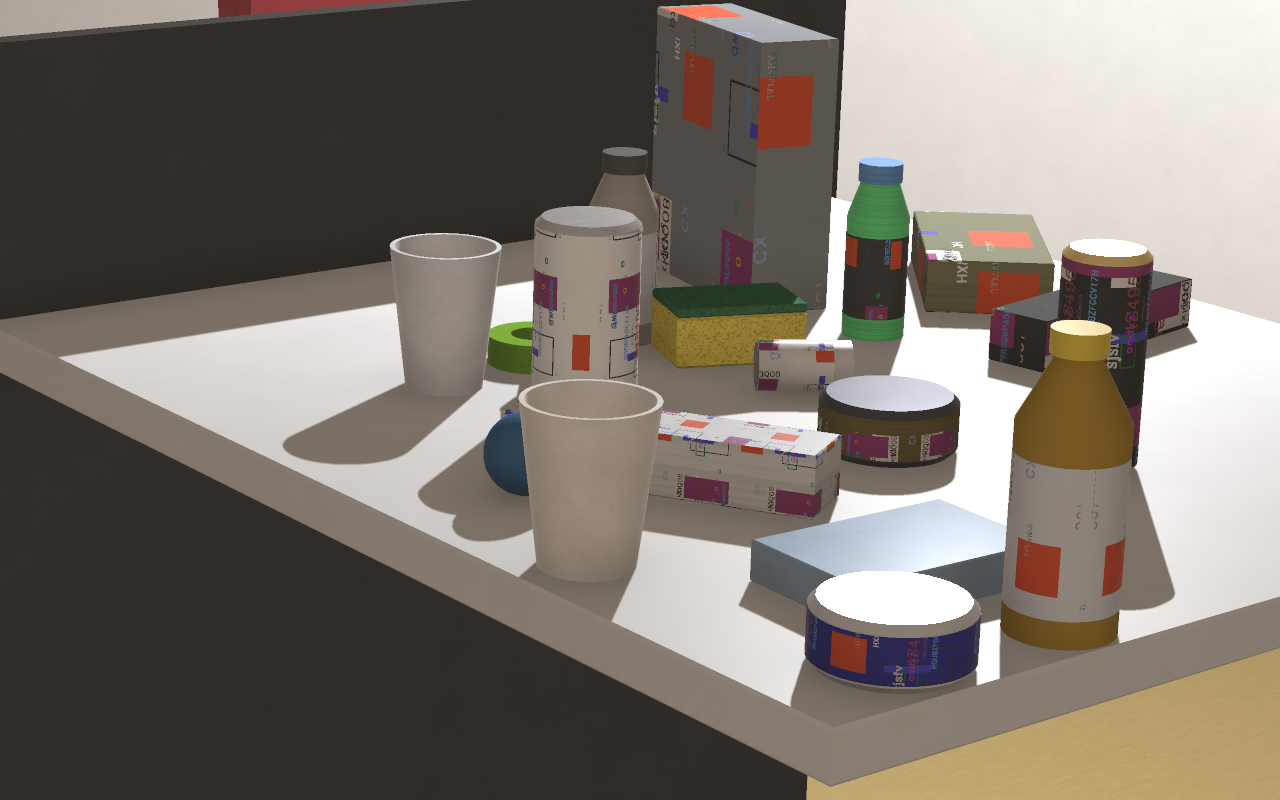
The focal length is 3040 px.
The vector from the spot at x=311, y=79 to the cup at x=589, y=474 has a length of 0.69 meters.
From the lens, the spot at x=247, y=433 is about 1.83 meters away.
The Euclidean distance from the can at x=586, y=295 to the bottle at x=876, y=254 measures 0.29 meters.
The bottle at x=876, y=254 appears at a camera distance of 2.05 meters.
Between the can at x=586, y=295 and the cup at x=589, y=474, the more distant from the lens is the can.
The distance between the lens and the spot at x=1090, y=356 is 1.49 meters.
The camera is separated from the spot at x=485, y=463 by 1.72 meters.
